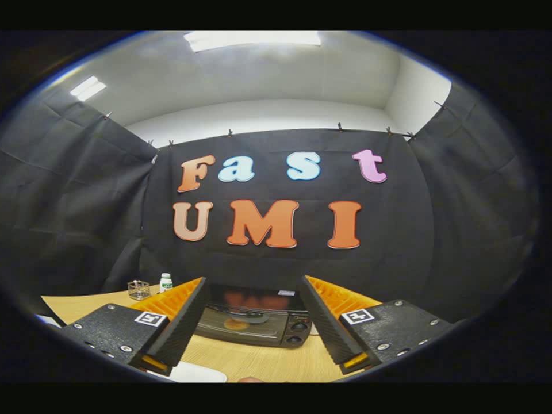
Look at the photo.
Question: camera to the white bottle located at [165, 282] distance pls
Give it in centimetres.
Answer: 65.2 cm.

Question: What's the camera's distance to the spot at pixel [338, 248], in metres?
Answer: 0.984 m.

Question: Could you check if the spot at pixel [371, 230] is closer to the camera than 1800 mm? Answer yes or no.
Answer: Yes.

